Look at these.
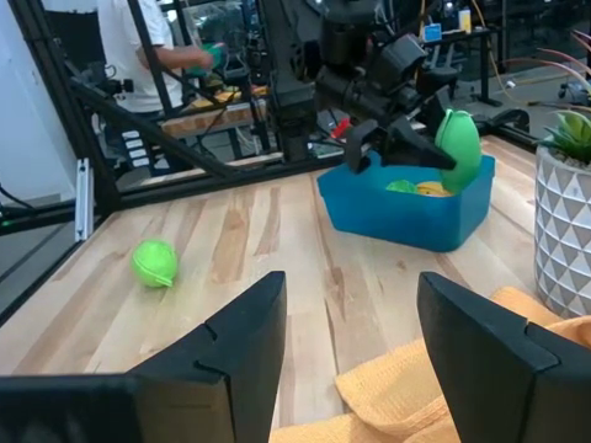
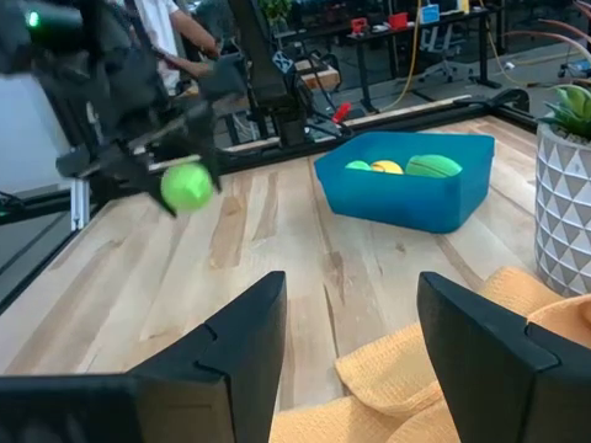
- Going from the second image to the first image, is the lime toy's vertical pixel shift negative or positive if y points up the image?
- Negative.
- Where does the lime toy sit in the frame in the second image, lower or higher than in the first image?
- Higher.
